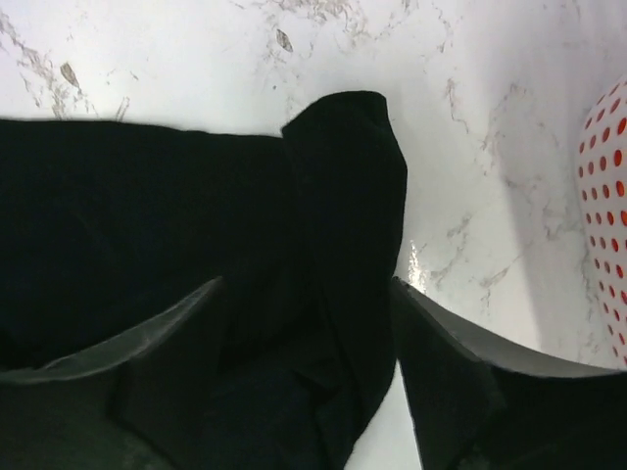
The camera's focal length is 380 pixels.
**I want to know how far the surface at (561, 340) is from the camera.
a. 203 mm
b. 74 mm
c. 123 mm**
a

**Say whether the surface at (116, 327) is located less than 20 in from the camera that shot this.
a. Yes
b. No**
a

